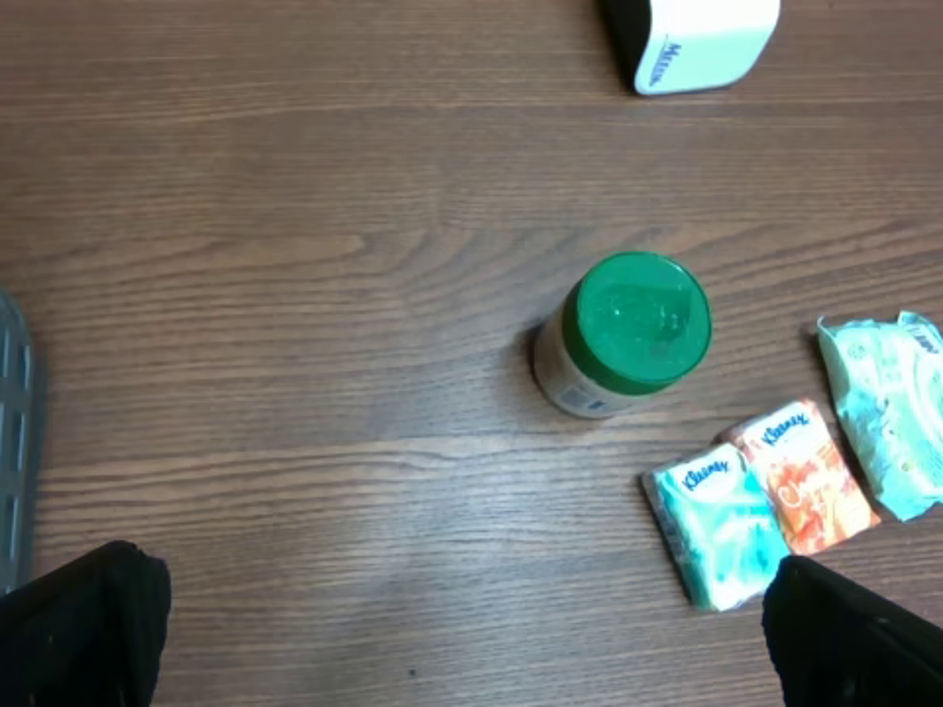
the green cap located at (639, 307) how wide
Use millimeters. 69
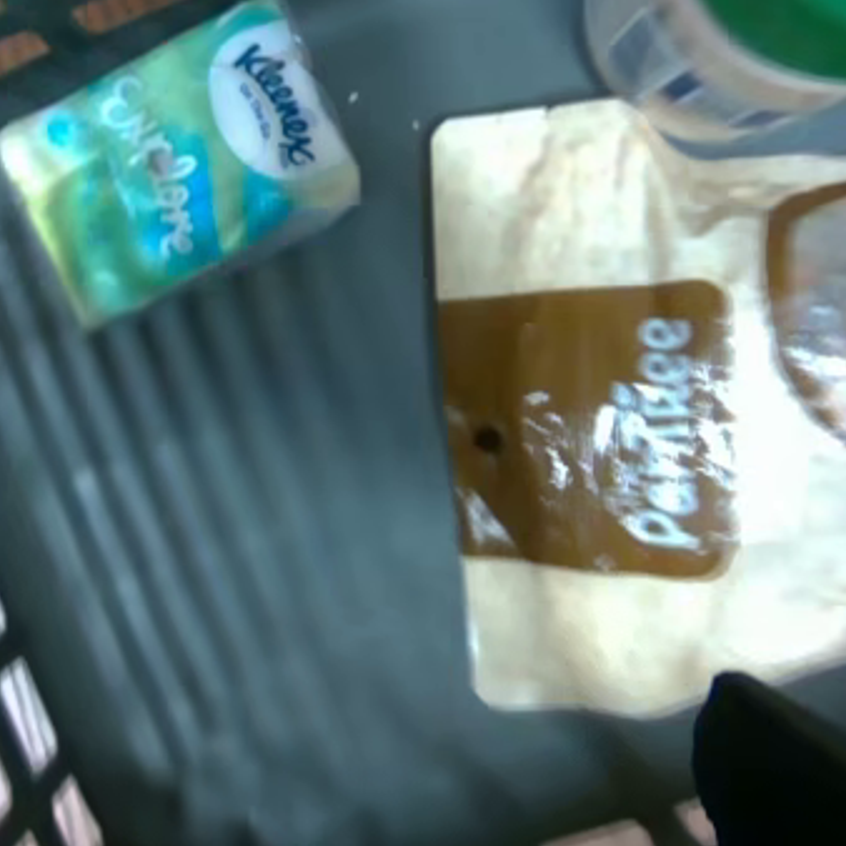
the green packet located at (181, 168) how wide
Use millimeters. 49
